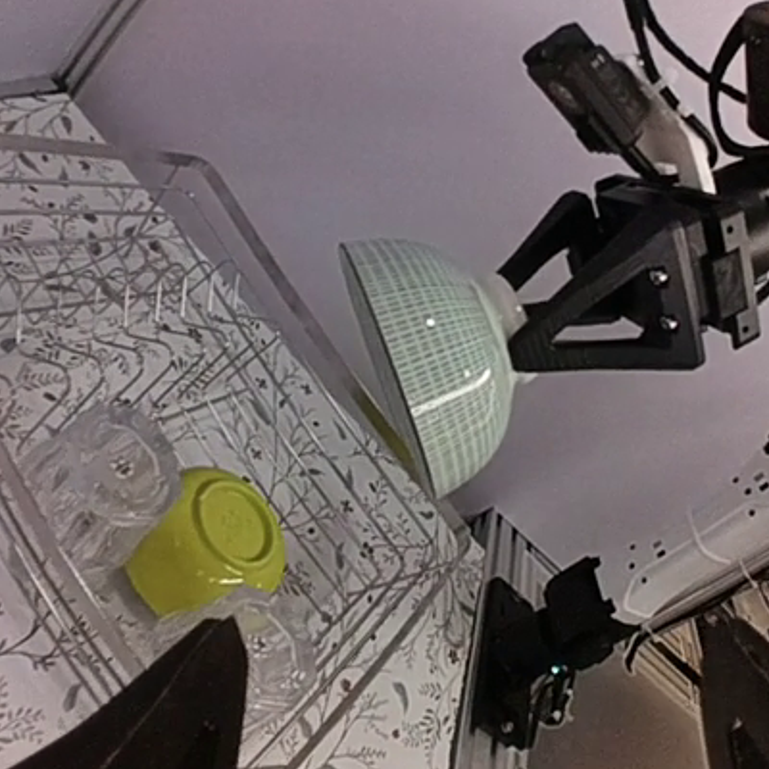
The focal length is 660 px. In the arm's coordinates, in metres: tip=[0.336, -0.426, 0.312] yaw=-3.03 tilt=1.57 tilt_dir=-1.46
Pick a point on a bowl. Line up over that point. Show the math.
Bowl: pixel (429, 356)
Where the gripper would land: below the picture
Gap right in the picture: about 0.004 m
Gap up in the picture: about 0.135 m
Picture right, in the arm's axes = (cos(yaw), sin(yaw)) = (cos(-3.03), sin(-3.03)) = (-0.994, -0.111)
Picture up, in the arm's axes = (-sin(yaw), cos(yaw)) = (0.111, -0.994)
Move = gap right * picture right + gap up * picture up = 0.004 * (-0.994, -0.111) + 0.135 * (0.111, -0.994) = (0.011, -0.135) m
Goal = tip + move = (0.336, -0.426) + (0.011, -0.135) = (0.347, -0.561) m
Length of the move = sqrt(0.011^2 + (-0.135)^2) = 0.135 m
Lined up already (within 0.02 m)? 0.135 >= 0.02, so no
